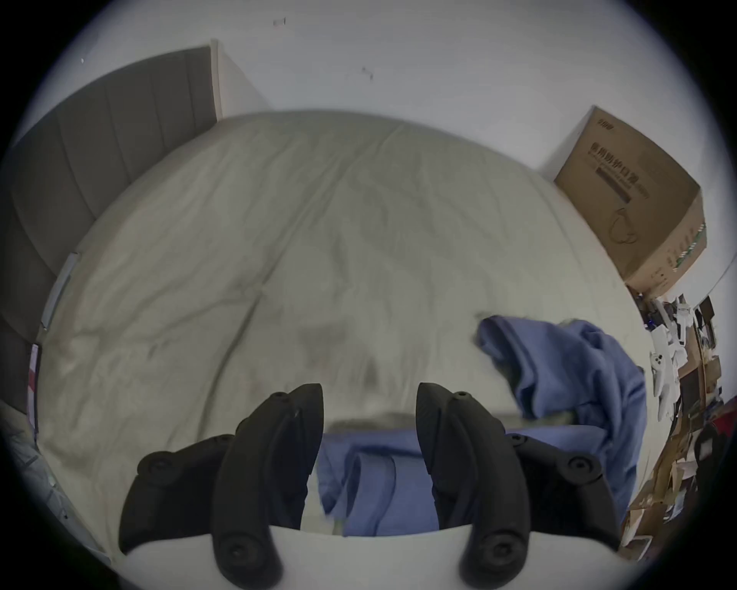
**Question:** Looking at this photo, what's the depth of the point at <327, 228>? A rough figure will do. Use a full sentence.
**Answer:** The z-distance from the camera to the point at <327, 228> is 23 cm.

**Question:** Need depth of the point at <287, 123> from the camera. A rough figure will do. Use a full sentence.
**Answer:** From the viewpoint of this photo, the point at <287, 123> is 46 cm away.

**Question:** Which lies at a shorter distance from the camera: the point at <362, 387> or the point at <346, 210>? Use a full sentence.
**Answer:** Looking at the point at <362, 387> and the point at <346, 210>, the camera sits closer to the point at <362, 387>.

**Question:** From where the camera is, is the point at <348, 364> the more distant one compared to the point at <532, 159>? Reply YES or NO.
**Answer:** NO

